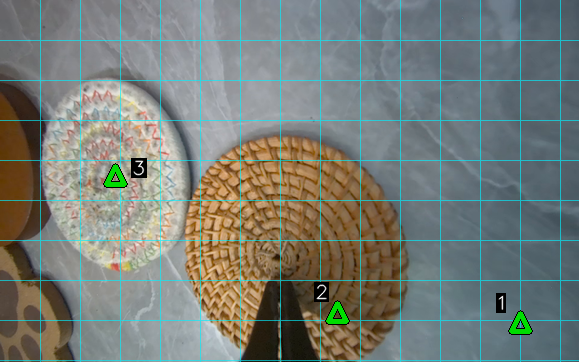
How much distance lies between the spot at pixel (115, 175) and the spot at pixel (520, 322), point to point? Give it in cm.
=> 20.0 centimeters
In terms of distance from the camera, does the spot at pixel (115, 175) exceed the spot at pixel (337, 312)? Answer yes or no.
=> yes
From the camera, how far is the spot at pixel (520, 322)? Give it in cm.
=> 7.9 centimeters
